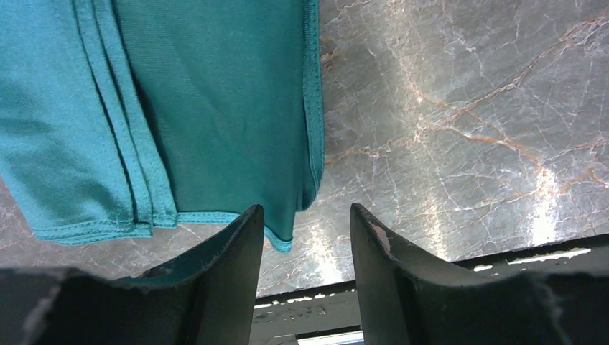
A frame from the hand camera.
**Need the closer of the surface at (472, 185) and the surface at (438, 269) to the camera.
A. the surface at (438, 269)
B. the surface at (472, 185)**
A

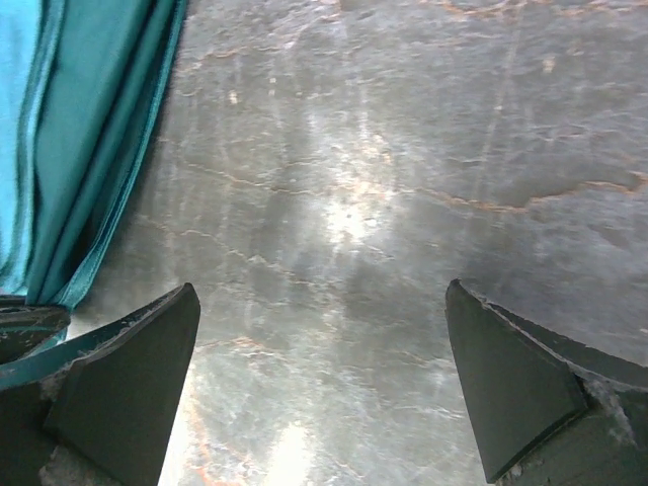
**Need the closer of the surface at (429, 254) and the surface at (108, 333) to the camera.
A. the surface at (429, 254)
B. the surface at (108, 333)**
B

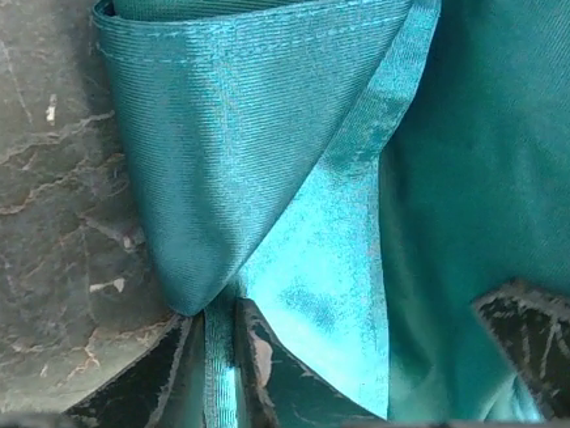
**Need the closer of the surface at (131, 136) and the surface at (492, 259) to the camera.
A. the surface at (131, 136)
B. the surface at (492, 259)**
A

